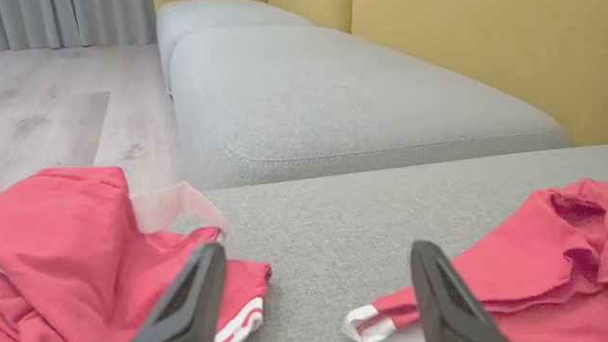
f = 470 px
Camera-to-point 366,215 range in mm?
roughly 352 millimetres

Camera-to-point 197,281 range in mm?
roughly 86 millimetres

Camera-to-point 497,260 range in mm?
roughly 255 millimetres

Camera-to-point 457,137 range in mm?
roughly 661 millimetres

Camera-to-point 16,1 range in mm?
roughly 3166 millimetres

